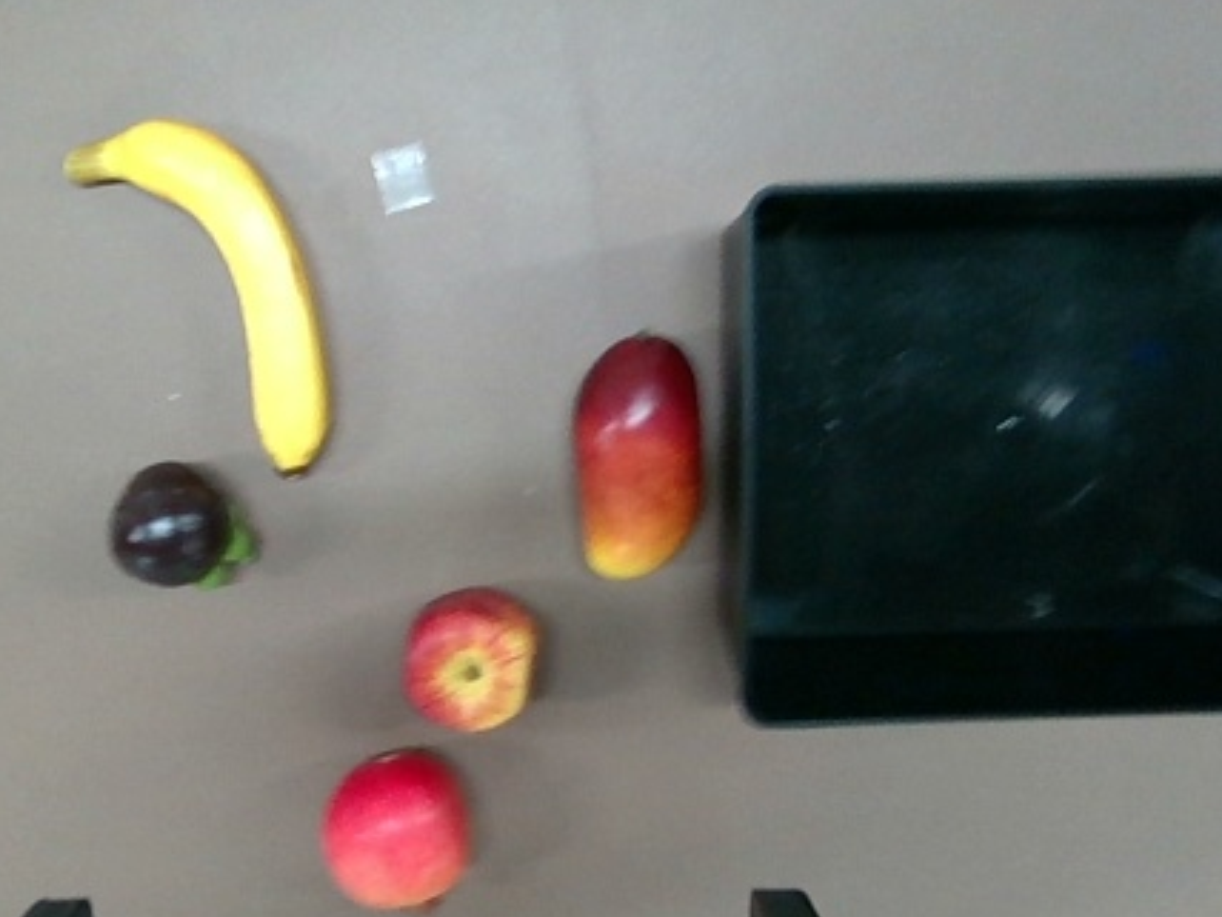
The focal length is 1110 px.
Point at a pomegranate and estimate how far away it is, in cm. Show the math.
Location: (401, 832)
Endpoints: (396, 752), (396, 909)
Span in pixels = 909 − 752 = 157 px
Actual span ≈ 7.9 cm
Distance from the camera = focal length × actual span ÷ span in pixels = 1110 × 7.9 ÷ 157 = 55.9 cm
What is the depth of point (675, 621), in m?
0.60
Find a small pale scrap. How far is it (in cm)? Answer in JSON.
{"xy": [406, 175], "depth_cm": 55.2}
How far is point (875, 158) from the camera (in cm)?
55.1
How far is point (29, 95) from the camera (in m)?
0.54
